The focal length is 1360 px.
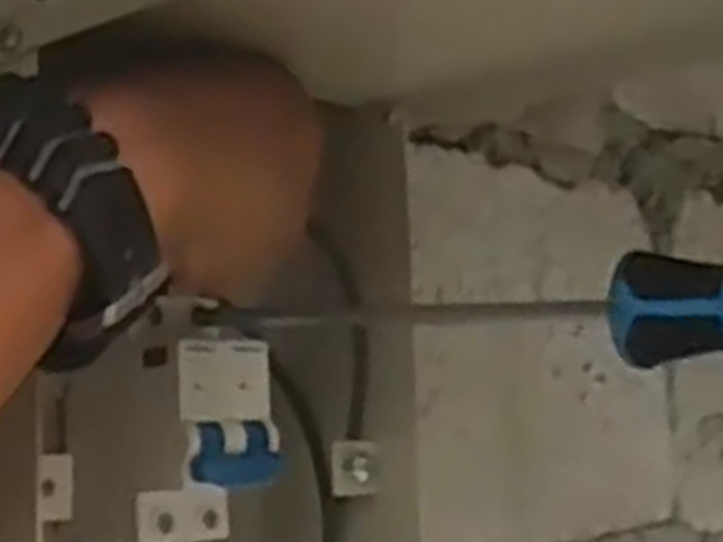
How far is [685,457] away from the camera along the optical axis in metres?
0.738

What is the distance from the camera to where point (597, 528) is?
0.671 m

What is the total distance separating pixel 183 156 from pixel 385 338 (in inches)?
6.12

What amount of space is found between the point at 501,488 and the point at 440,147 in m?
0.157

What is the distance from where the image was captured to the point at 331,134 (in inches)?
17.78

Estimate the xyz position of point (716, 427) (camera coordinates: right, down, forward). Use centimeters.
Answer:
(19.5, 8.6, 75.5)

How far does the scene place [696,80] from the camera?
0.759 meters

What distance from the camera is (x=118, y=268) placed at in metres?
0.304

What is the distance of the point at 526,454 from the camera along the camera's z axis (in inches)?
24.92

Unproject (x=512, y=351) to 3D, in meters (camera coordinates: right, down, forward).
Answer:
(0.069, 0.037, 0.625)

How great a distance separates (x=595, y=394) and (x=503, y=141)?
138mm

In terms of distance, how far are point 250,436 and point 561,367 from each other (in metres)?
0.272

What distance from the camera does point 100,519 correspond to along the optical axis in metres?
0.443

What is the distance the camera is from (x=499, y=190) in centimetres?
63.4

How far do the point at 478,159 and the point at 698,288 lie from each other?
0.989 feet

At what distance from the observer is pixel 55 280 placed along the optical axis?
29.0 cm

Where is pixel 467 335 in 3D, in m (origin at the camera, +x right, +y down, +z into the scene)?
(0.047, 0.029, 0.605)

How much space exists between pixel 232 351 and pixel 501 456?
9.13 inches

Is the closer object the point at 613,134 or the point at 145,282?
the point at 145,282
